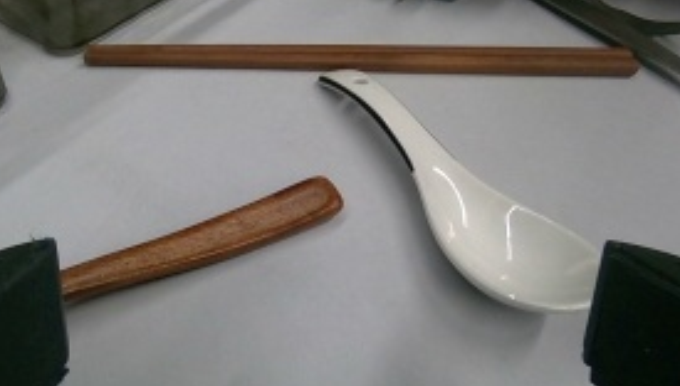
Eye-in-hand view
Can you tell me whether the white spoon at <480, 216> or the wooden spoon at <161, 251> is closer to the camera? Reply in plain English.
The wooden spoon is closer.
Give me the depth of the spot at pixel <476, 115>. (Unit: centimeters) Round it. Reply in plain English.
23 centimetres from the camera.
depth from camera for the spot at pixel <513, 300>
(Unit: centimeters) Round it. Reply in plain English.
That's 15 centimetres.
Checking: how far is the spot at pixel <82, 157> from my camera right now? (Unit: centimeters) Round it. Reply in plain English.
Looks like 18 centimetres.
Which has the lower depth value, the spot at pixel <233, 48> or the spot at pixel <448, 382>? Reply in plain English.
The spot at pixel <448, 382> is closer to the camera.
